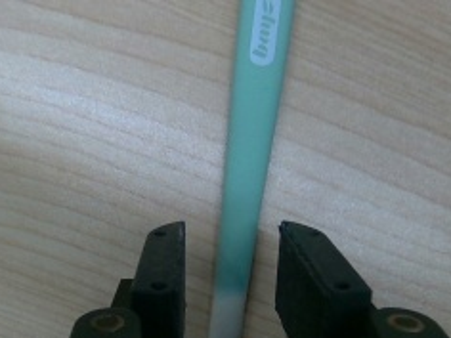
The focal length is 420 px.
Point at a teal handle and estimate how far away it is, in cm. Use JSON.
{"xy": [253, 142], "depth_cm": 11.9}
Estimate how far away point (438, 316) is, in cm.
12.5
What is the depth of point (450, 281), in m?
0.12
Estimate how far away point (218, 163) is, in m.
0.12
